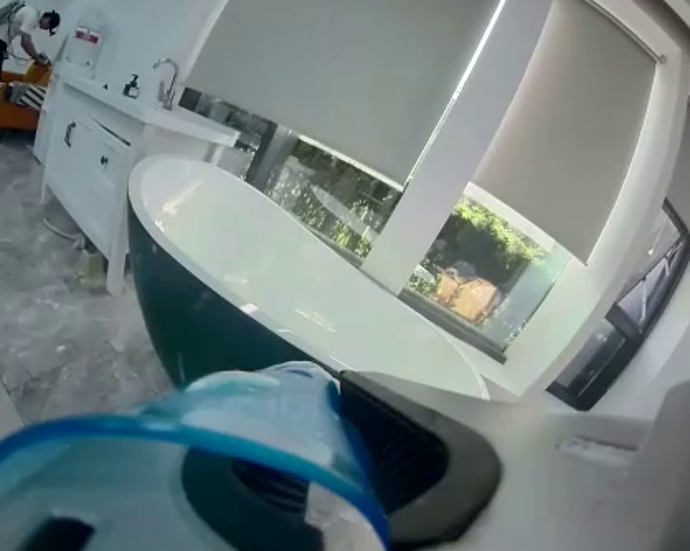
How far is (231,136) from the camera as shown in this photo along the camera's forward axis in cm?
95.4

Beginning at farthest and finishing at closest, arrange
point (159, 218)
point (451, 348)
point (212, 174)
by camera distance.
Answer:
point (451, 348) → point (212, 174) → point (159, 218)

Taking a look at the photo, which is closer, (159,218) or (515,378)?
(159,218)

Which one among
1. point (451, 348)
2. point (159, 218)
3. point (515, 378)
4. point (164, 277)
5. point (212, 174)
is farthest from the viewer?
point (515, 378)

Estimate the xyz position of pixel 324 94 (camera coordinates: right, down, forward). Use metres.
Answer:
(-0.086, -0.870, 1.018)

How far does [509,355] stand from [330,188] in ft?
4.544

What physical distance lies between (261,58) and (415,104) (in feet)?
2.827

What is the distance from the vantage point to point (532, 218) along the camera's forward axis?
101.1 cm

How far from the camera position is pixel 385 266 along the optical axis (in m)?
1.055

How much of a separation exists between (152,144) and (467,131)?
1.188 meters

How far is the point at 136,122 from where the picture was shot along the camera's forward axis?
58.2cm

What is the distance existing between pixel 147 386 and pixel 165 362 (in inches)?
9.09

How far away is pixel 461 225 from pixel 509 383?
0.862m

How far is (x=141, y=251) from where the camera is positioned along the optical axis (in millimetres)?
404

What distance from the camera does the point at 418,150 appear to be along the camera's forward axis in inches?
40.00

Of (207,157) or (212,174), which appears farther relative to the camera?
(207,157)

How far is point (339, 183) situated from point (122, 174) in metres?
1.001

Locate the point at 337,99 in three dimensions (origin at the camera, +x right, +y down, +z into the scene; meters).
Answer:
(-0.023, -0.833, 1.014)

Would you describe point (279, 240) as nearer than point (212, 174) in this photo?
No

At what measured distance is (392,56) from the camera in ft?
2.979

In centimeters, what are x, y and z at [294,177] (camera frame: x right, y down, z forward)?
(-27.8, -55.1, 130.2)

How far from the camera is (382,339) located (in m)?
1.030

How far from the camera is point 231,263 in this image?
0.978m
